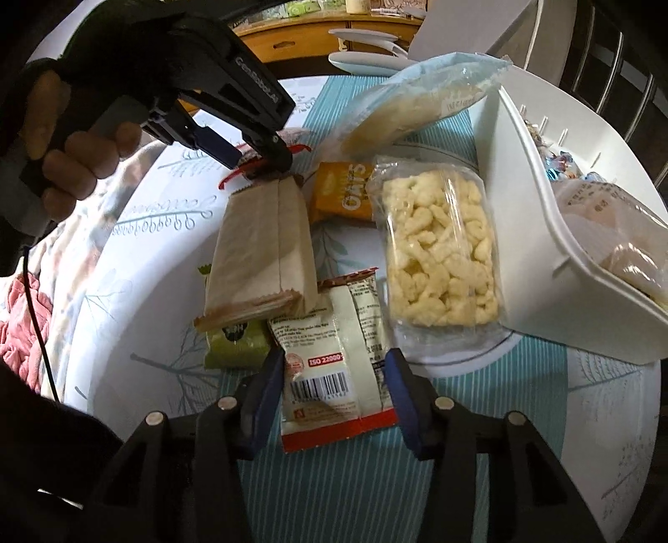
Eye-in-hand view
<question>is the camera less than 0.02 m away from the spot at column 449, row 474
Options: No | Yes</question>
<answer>No</answer>
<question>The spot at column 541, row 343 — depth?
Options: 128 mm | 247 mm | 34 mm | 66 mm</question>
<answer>128 mm</answer>
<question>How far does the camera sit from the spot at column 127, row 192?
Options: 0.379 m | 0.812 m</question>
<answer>0.379 m</answer>
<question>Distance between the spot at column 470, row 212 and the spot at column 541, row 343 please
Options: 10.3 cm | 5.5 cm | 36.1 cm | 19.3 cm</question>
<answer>10.3 cm</answer>
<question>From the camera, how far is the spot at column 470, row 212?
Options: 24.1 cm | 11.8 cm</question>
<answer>11.8 cm</answer>
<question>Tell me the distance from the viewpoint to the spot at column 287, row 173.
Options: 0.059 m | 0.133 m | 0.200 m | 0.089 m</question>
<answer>0.200 m</answer>
